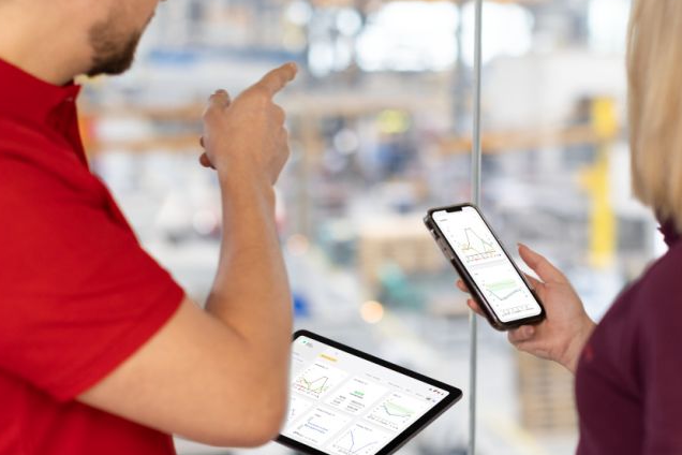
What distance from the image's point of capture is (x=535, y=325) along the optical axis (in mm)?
1248

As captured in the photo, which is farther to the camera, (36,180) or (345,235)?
(345,235)

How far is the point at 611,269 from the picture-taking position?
11.9 m

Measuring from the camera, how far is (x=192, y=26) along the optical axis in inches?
345

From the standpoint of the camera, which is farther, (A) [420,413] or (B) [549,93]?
(B) [549,93]

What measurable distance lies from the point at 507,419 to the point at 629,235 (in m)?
2.32

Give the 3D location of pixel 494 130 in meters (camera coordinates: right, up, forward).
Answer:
(1.80, 1.14, 12.27)

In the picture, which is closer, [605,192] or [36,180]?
[36,180]

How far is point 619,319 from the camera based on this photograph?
846 mm

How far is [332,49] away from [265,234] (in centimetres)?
904

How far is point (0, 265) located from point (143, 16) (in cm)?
28

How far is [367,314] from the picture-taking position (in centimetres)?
1230

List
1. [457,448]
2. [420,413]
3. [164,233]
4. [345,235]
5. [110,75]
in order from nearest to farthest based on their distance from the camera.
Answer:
1. [110,75]
2. [420,413]
3. [457,448]
4. [164,233]
5. [345,235]

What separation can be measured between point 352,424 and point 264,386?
334mm

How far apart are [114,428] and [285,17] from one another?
28.4ft

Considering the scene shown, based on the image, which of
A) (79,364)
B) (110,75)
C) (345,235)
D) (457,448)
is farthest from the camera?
(345,235)

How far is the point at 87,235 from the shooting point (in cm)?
89

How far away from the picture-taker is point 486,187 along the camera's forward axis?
1772 mm

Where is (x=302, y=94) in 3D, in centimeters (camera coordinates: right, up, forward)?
(-41, 143, 1137)

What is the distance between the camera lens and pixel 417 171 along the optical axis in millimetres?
13226

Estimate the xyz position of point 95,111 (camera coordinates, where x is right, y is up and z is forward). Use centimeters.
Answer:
(-202, 96, 881)

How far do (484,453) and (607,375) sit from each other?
9412 mm

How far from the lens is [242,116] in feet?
3.60
